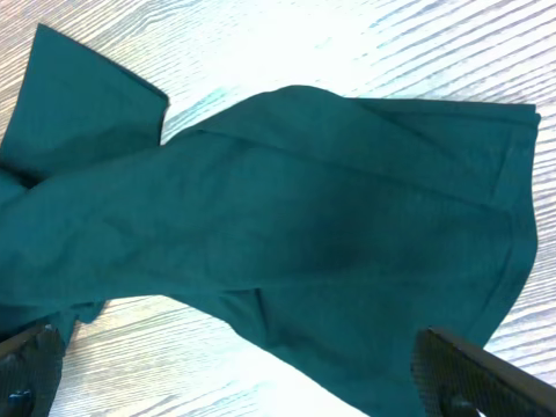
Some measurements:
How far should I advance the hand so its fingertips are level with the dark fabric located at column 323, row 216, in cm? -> 24.2 cm.
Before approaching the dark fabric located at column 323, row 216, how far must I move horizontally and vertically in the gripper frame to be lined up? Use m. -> Right 0.079 m, down 0.080 m.
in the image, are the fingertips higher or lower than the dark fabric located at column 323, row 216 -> Lower.
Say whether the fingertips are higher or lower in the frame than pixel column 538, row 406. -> Higher.
